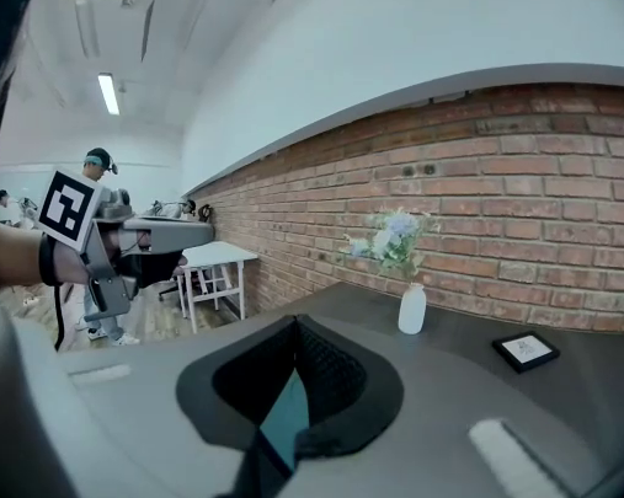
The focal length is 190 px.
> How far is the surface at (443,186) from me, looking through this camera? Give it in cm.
approx. 48.2 centimetres
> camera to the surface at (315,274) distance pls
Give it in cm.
approx. 91.8 centimetres
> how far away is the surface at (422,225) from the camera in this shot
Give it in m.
approx. 0.386 metres
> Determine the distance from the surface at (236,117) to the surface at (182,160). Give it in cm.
approx. 268.6 centimetres
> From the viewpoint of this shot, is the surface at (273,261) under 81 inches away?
yes
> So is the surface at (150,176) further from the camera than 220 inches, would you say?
no
